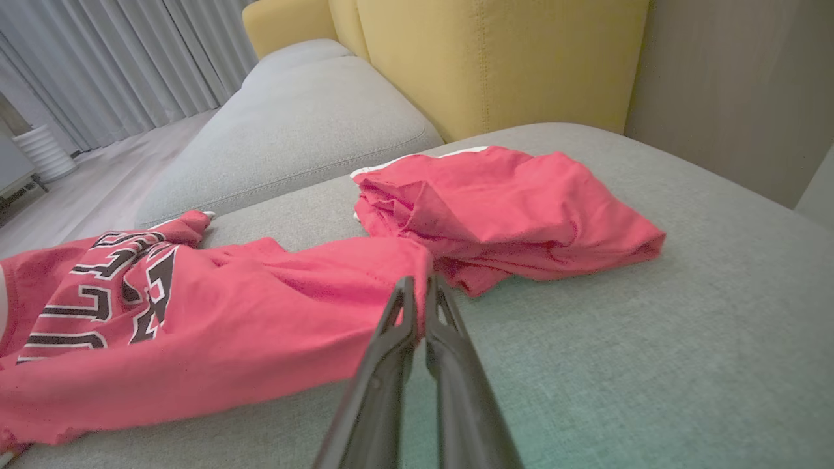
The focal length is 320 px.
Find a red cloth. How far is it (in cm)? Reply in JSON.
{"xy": [511, 212], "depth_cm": 17.7}
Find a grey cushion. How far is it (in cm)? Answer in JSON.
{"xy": [659, 359], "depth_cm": 15.4}
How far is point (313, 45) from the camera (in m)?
1.831
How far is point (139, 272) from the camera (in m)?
0.205
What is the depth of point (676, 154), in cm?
52.2
